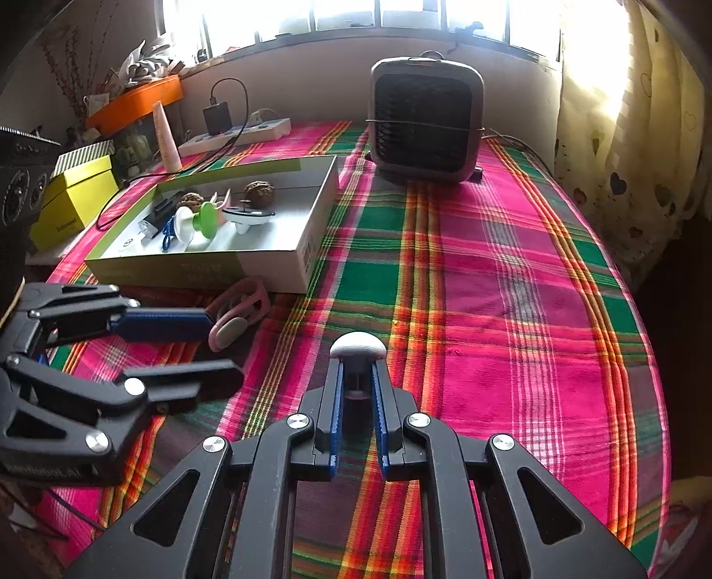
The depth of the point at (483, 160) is 322 millimeters.
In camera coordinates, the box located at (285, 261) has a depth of 149 millimeters.
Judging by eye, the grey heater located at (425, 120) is 212 millimeters from the camera.
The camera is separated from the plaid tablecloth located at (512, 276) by 170 millimeters.
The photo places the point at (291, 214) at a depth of 229 millimeters.
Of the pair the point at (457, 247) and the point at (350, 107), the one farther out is the point at (350, 107).
